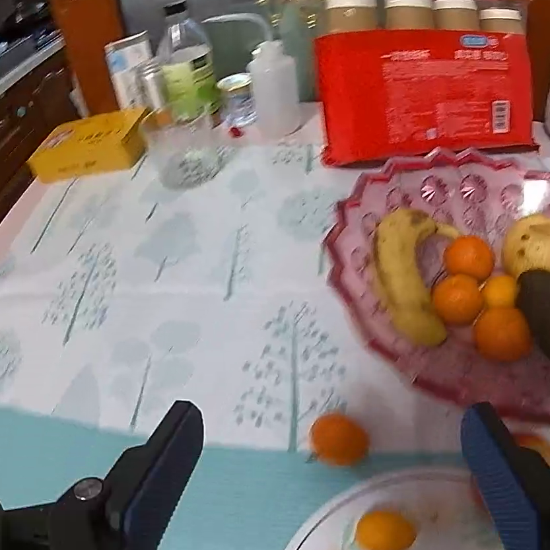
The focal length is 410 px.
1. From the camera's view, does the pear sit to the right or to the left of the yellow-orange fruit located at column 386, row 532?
right
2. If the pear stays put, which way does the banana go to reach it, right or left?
right
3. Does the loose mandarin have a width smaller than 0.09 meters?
Yes.
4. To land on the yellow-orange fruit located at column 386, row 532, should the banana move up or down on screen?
down
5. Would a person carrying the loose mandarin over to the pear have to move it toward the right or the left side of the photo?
right
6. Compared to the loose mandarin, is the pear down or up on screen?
up
